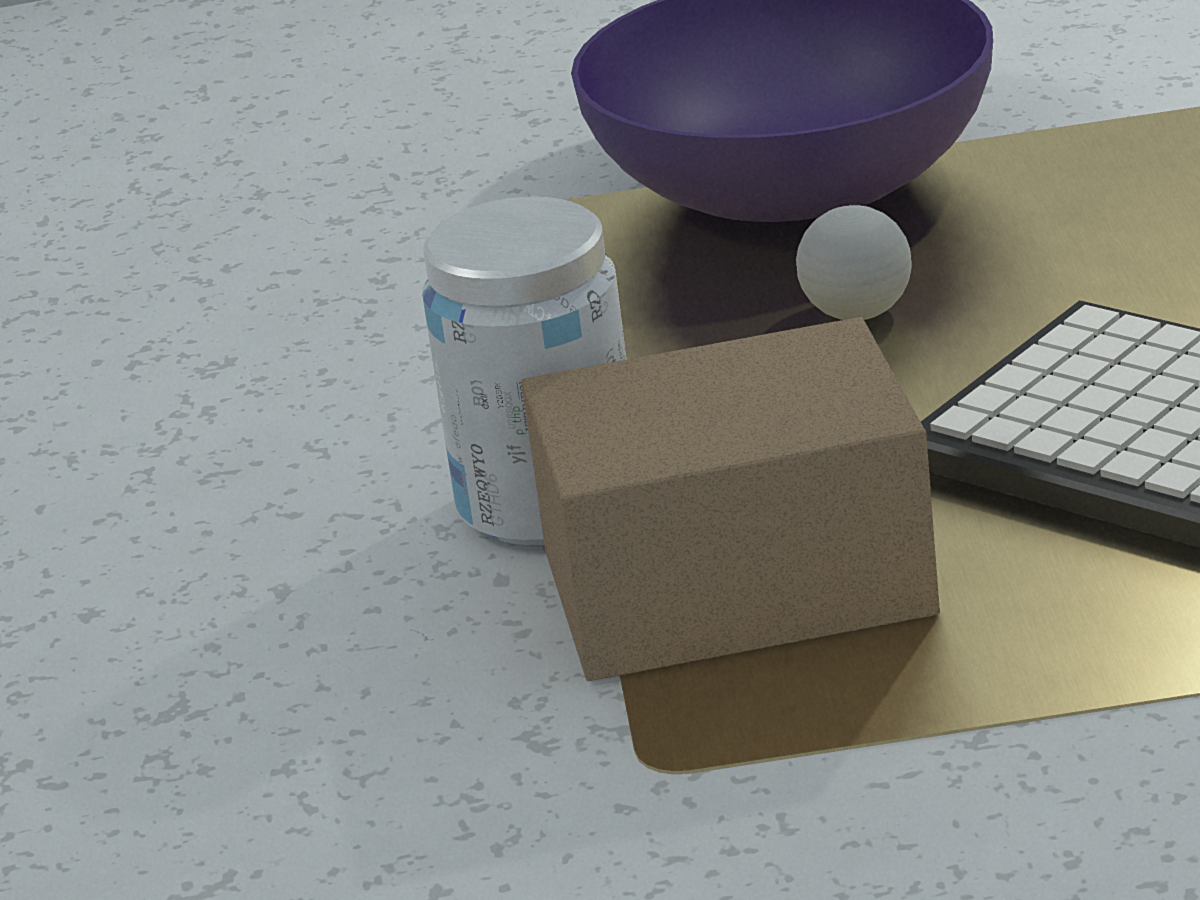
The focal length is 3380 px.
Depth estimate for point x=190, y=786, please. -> 116.9 centimeters.
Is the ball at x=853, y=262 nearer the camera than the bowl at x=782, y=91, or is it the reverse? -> The ball.
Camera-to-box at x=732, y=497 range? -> 117.0 centimeters.
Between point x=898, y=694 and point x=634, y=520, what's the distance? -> 10.9 centimeters.
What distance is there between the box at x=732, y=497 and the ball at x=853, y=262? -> 24.2 centimeters.
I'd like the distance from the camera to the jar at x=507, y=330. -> 123.2 centimeters.
